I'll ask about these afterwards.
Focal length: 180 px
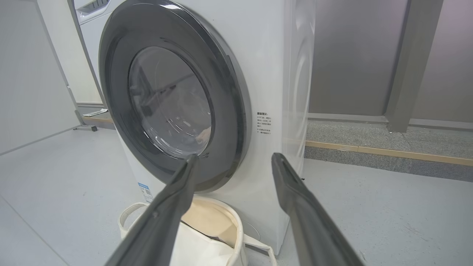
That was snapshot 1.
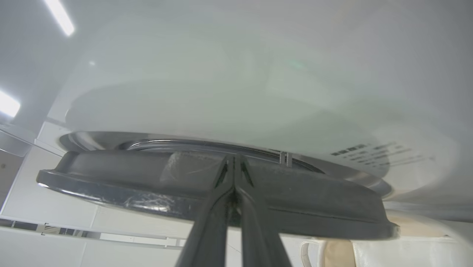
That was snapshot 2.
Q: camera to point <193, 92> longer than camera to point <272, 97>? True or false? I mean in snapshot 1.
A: true
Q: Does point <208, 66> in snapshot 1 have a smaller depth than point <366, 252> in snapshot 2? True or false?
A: true
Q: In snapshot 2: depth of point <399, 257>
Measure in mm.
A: approx. 358 millimeters
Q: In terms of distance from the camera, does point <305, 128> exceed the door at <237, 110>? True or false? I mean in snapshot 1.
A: true
